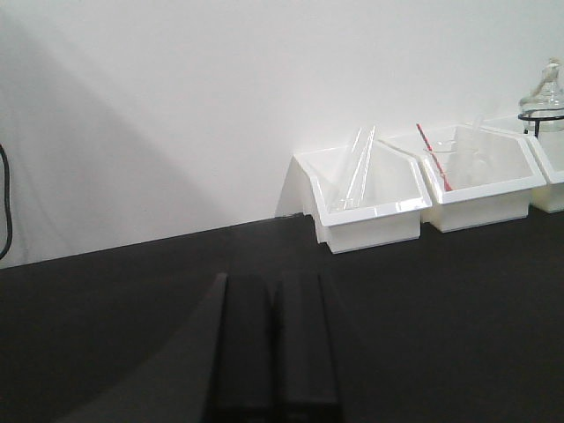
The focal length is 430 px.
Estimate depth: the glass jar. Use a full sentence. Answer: The estimated depth of the glass jar from the camera is 0.655 m.
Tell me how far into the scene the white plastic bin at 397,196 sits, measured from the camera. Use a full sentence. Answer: The white plastic bin at 397,196 sits 0.667 m from the camera.
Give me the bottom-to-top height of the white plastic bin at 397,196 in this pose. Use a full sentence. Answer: In this pose, the height of the white plastic bin at 397,196 is 0.107 m.
